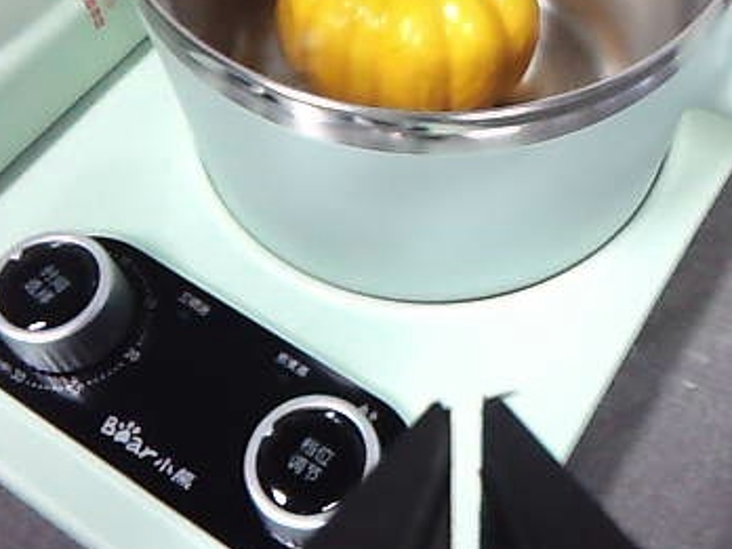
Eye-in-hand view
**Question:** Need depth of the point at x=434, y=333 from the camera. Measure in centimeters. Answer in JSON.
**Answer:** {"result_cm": 26.9}

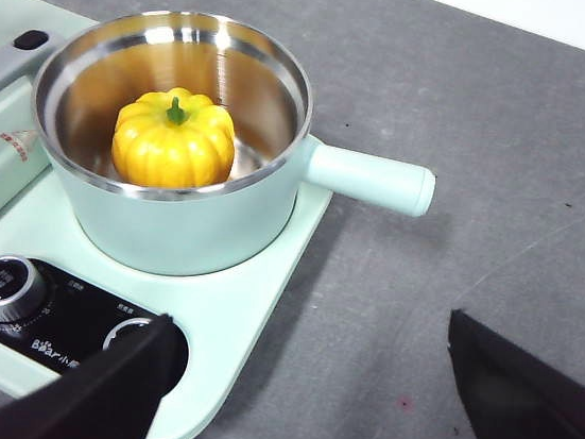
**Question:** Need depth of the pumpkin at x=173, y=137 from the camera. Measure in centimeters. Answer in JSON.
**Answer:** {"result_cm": 30.3}

